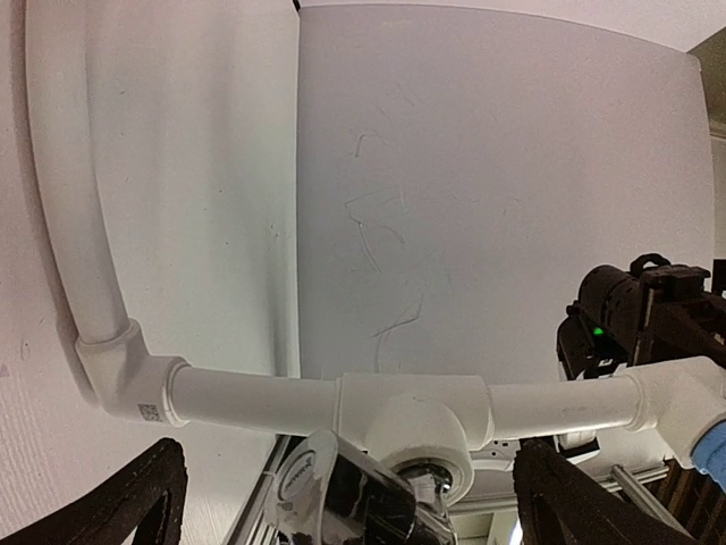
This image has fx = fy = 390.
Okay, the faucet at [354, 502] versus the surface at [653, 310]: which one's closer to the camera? the faucet at [354, 502]
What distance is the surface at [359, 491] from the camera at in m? ~0.093 m
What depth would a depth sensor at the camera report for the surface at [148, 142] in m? ~0.206 m
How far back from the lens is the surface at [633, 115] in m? ~0.633 m
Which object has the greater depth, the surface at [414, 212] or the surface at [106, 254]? the surface at [414, 212]
